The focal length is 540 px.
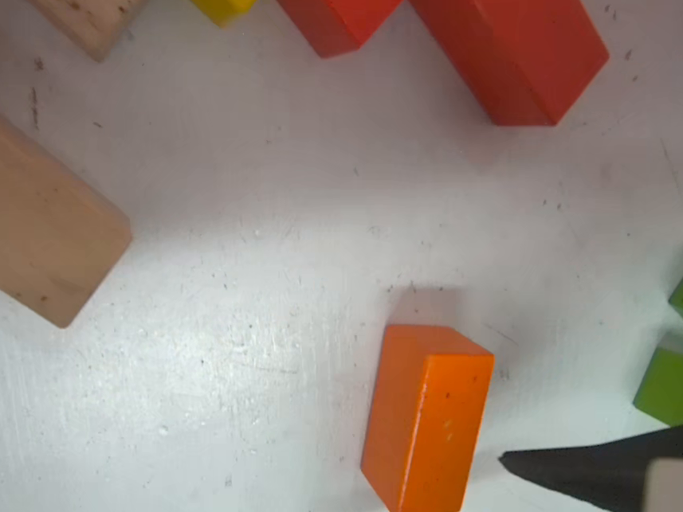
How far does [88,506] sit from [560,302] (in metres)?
0.199

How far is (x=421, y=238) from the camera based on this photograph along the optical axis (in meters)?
0.201

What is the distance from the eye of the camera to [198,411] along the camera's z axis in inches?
7.07

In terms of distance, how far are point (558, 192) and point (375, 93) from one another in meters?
0.089

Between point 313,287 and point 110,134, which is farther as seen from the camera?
point 313,287

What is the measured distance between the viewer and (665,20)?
0.741ft

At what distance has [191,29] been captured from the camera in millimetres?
154

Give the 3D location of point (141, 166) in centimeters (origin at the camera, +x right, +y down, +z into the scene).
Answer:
(-6.0, -2.5, 15.6)

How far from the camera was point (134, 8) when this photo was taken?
124mm

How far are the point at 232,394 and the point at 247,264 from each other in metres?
0.044

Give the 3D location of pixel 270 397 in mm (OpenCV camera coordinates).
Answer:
(-26, 48, 190)

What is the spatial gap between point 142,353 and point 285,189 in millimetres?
69

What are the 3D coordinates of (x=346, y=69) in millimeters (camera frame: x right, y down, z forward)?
(0, -56, 176)

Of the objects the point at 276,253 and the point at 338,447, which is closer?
the point at 276,253

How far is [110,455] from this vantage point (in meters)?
0.170

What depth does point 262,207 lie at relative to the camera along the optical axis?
174mm

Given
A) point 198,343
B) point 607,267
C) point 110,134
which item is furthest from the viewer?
point 607,267

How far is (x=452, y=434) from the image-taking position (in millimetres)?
190

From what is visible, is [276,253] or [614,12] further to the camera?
[614,12]

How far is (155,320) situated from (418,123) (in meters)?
0.109

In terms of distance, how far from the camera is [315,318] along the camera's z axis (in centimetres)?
19.1

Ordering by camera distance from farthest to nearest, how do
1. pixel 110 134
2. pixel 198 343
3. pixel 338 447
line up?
pixel 338 447 > pixel 198 343 > pixel 110 134

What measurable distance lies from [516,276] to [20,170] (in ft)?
0.593
